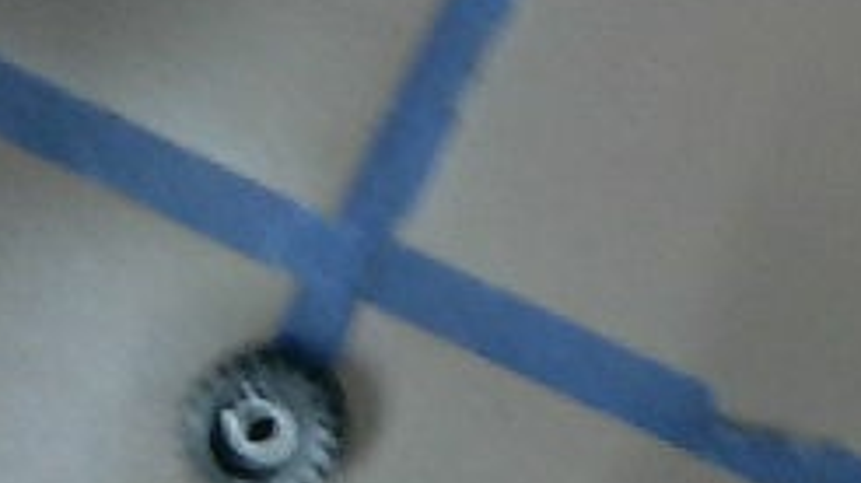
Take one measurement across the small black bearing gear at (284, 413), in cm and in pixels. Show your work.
Actual size ≈ 2.1 cm
Endpoints: (214, 467), (334, 376)
Size in pixels = √((334 - 214)² + (467 - 376)²) = 151 px
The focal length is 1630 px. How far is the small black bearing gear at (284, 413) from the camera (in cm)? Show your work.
Depth = focal length × actual size / size in pixels = 1630 × 2.1 / 151 = 22.7 cm
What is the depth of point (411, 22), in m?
0.226
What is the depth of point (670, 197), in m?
0.228
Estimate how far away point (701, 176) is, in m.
0.228
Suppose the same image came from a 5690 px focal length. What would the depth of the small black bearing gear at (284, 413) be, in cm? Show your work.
Depth = focal length × actual size / size in pixels = 5690 × 2.1 / 151 = 79.1 cm
